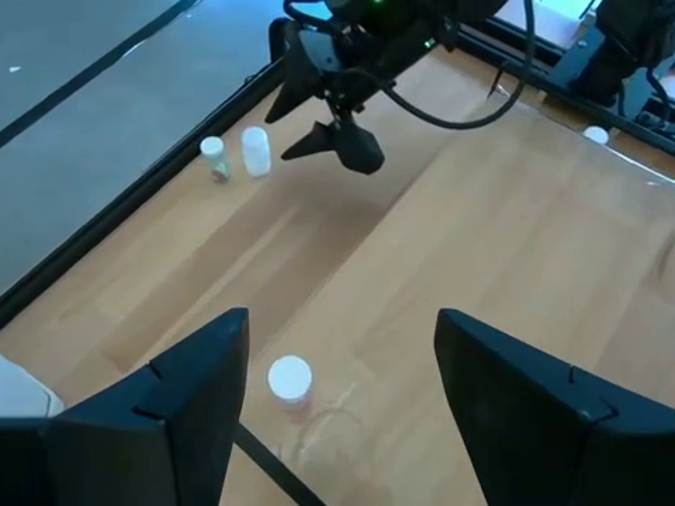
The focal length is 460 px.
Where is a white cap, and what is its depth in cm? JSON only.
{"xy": [288, 380], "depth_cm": 27.3}
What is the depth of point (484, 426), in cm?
8.3
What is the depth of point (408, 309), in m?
0.36
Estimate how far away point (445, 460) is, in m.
0.31
